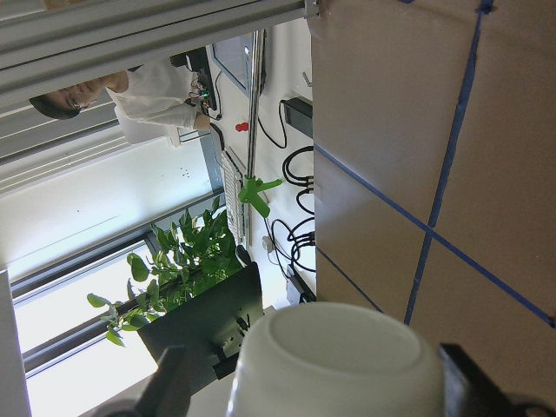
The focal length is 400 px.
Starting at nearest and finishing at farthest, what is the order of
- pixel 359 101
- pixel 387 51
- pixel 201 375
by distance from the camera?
1. pixel 387 51
2. pixel 359 101
3. pixel 201 375

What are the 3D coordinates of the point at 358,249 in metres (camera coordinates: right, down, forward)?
(0.129, 0.068, 0.665)

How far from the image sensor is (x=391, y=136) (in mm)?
481

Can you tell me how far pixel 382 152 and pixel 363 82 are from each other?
89 millimetres

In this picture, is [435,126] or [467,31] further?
[435,126]

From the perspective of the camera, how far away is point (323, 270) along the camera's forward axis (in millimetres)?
826

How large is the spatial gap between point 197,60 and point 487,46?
904 millimetres

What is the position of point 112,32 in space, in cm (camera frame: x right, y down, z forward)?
(-15.5, -16.3, 37.4)

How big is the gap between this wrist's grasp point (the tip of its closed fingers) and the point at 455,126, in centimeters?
31.7

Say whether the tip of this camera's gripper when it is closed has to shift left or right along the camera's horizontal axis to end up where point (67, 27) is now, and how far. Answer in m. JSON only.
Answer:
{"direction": "left", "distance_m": 0.199}

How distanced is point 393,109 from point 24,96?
372 mm

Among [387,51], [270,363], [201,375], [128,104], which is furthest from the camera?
[128,104]

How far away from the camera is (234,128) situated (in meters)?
1.128

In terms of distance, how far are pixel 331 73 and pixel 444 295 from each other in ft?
1.061

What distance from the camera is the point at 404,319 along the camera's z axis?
2.072 feet

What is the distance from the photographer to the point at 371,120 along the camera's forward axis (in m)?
0.499

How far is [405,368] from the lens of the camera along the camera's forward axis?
5.35 inches

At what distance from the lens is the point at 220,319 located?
3.433 feet

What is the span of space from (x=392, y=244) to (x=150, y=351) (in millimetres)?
664

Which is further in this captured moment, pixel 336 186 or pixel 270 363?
pixel 336 186

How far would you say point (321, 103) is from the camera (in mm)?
577

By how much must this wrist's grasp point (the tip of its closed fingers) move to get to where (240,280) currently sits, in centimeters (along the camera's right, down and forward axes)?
(-11.1, 12.1, 85.0)

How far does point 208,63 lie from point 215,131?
22.7 centimetres

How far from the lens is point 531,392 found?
45.9cm

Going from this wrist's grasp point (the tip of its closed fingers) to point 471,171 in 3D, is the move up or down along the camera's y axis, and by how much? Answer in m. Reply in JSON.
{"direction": "up", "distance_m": 0.094}

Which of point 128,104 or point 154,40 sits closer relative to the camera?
point 154,40

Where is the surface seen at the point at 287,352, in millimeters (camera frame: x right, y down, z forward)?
(3, 51, 144)
